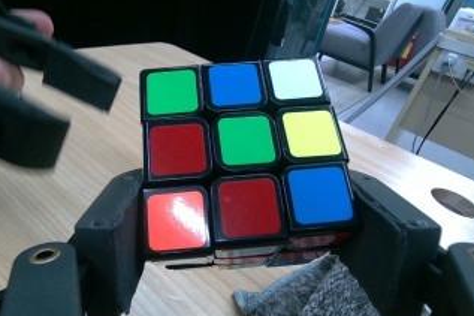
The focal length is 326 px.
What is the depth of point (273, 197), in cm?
7.7
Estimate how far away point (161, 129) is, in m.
0.083
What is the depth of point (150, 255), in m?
0.075
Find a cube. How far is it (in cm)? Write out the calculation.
Pixel: (246, 153)
Opposite edges: (143, 171), (347, 157)
Size in the image = sqrt((347 - 143)^2 + (171 - 157)^2) = 204 px
True size: about 5.1 cm
Depth = focal length * true size / size in the image = 326 * 5.1 / 204 = 8.2 cm
